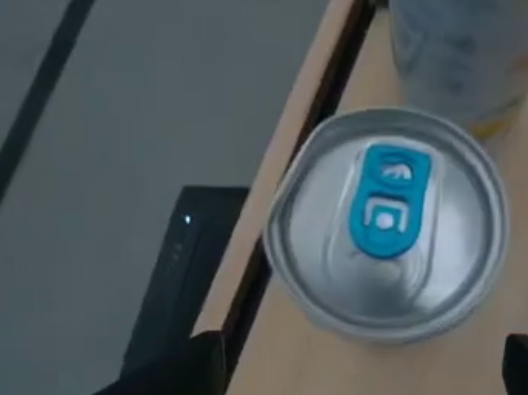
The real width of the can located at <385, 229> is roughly 0.046 m.
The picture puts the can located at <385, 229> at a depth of 0.100 m.
